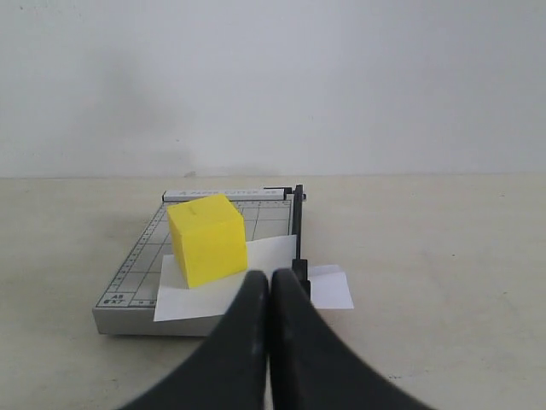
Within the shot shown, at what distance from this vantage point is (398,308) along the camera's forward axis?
1.357 ft

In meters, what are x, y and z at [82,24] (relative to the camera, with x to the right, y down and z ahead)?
(-0.279, -0.239, 0.624)

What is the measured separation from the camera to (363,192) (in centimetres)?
63.7

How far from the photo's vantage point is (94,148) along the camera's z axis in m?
0.72

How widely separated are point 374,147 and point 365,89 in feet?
0.31

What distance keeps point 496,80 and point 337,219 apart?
301 millimetres

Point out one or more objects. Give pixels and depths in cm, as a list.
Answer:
- paper (200, 300): 38.4 cm

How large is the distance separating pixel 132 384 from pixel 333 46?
486mm

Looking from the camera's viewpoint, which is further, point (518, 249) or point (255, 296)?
point (518, 249)

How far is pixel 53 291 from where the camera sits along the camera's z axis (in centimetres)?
47.2

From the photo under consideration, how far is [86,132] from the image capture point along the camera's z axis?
0.71 meters

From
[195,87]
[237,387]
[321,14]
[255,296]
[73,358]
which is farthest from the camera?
[195,87]

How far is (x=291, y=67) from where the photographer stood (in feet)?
2.04

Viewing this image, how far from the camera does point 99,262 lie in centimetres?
51.5

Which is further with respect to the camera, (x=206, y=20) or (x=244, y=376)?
(x=206, y=20)

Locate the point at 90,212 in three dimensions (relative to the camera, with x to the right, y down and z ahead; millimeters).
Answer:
(-272, 38, 635)

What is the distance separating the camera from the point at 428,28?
57.8cm

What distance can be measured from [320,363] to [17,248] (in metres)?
0.59
